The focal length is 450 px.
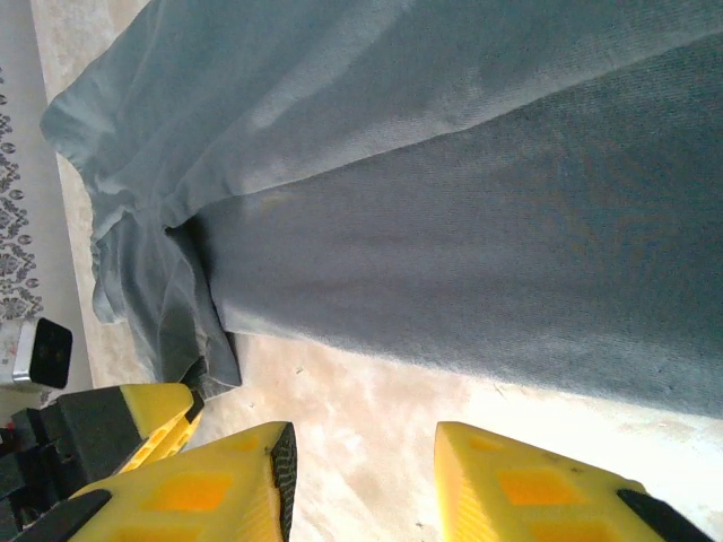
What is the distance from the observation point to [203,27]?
9.80 inches

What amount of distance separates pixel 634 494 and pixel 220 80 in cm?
25.7

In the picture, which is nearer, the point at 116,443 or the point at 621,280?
the point at 621,280

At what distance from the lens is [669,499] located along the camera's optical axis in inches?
4.91

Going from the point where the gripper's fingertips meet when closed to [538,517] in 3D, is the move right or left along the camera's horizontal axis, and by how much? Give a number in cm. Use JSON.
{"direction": "right", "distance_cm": 2.3}

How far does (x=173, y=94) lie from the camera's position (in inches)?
10.84

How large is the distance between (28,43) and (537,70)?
2.261 ft

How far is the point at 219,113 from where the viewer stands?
0.25 m

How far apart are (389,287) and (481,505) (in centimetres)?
13.0

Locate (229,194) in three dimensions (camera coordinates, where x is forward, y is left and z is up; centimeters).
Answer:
(23.9, 7.1, 4.4)

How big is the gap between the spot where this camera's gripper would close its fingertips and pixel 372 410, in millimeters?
119

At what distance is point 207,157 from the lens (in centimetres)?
24.0

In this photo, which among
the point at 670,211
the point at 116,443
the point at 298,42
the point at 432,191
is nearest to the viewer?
the point at 670,211

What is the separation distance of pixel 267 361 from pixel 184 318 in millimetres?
85

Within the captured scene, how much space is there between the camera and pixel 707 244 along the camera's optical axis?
0.358 ft

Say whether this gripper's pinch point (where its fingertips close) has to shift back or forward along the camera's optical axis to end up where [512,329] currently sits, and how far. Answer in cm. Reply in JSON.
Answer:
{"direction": "forward", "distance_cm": 5.7}

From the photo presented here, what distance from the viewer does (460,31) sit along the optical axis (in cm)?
14.6

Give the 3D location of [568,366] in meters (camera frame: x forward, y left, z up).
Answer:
(0.139, -0.065, -0.028)

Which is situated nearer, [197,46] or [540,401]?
[540,401]

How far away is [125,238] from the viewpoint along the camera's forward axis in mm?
383

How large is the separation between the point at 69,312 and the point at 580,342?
2.268 ft

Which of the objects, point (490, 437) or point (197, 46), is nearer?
point (490, 437)

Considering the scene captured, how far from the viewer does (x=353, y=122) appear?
18.0cm

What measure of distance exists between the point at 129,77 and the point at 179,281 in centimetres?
15.7

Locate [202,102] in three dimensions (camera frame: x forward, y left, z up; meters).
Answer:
(0.256, 0.092, 0.101)

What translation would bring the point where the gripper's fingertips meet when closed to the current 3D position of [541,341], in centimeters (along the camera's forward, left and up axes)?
(5.0, -5.8, 1.4)

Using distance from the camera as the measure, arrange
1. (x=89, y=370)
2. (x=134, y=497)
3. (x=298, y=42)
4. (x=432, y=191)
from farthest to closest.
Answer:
(x=89, y=370) → (x=298, y=42) → (x=432, y=191) → (x=134, y=497)
